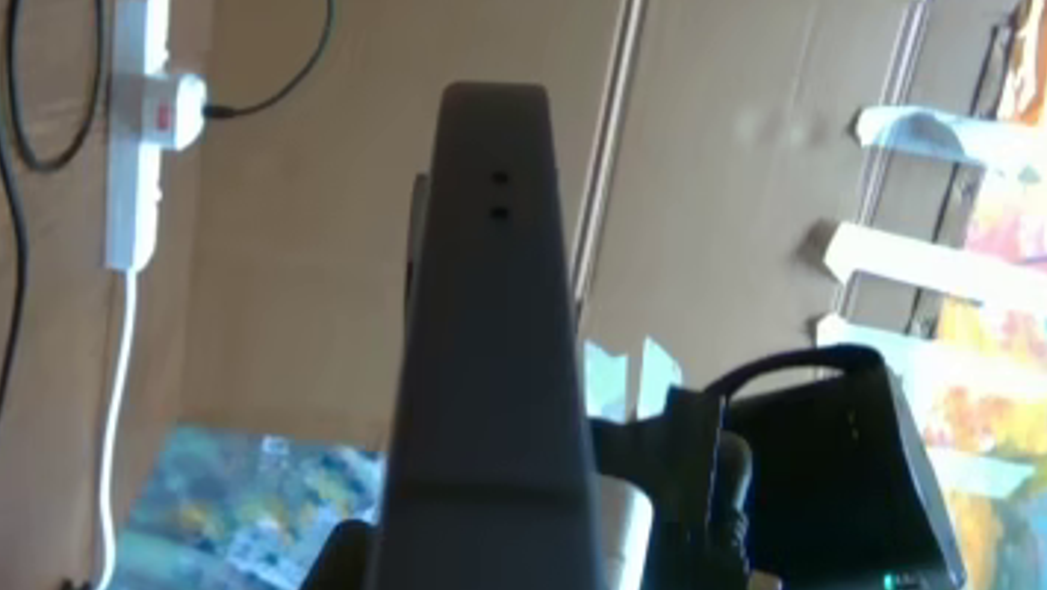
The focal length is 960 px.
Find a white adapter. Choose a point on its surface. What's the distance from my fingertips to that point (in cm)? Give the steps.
Where the fingertips would meet: at (405, 569), depth: about 9.5 cm
White adapter: at (154, 113), depth: about 66.3 cm
Forward = object depth - fingertip depth = 66.3 - 9.5 = 56.8 cm
Right of the fingertips: about -17.9 cm
Down from the fingertips: about -11.4 cm
Total distance = sqrt(forward^2 + right^2 + down^2) = sqrt(56.8^2 + (-17.9)^2 + (-11.4)^2) = 60.6 cm
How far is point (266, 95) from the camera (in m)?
1.044
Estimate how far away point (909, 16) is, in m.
1.030
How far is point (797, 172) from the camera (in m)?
1.066
